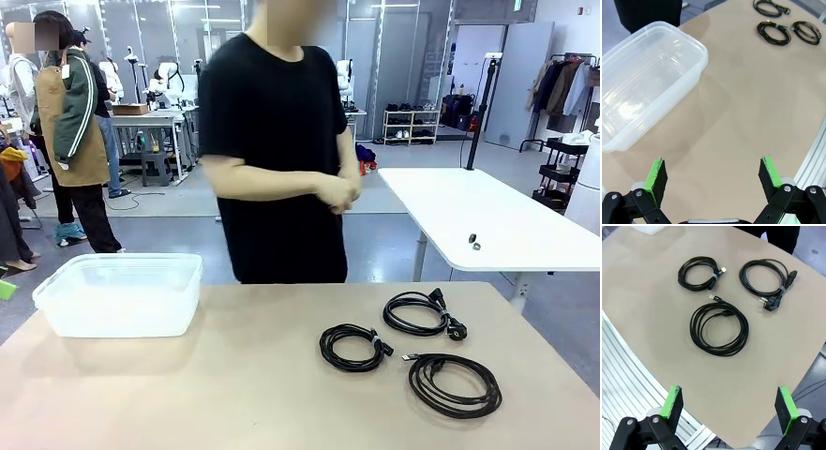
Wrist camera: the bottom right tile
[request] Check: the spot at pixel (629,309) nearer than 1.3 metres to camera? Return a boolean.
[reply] true
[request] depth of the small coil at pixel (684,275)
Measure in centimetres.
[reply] Somewhere near 52.5 centimetres.
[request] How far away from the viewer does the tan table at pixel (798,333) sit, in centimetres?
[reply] The tan table at pixel (798,333) sits about 42.8 centimetres away.
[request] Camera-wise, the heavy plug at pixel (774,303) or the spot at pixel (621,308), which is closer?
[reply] It looks like the heavy plug at pixel (774,303) is nearer.
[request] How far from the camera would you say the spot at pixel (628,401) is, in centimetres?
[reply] Roughly 58.4 centimetres.
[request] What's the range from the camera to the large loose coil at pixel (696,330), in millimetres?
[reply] The camera is 468 millimetres from the large loose coil at pixel (696,330).
